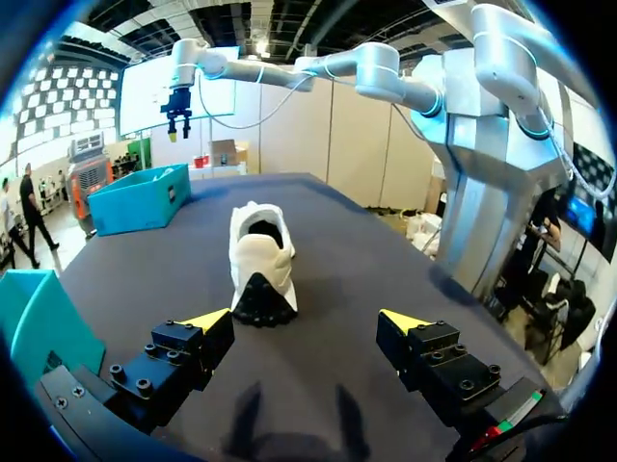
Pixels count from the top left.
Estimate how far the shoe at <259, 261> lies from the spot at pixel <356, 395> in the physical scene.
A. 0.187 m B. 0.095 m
A
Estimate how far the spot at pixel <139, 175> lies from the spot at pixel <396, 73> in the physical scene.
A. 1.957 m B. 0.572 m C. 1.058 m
C
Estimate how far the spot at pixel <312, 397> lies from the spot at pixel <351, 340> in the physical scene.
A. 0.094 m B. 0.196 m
A
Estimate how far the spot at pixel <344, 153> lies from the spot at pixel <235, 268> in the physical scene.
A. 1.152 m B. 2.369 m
B
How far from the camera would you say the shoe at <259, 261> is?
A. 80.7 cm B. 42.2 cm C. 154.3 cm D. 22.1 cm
D
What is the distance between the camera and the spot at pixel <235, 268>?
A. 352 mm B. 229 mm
B
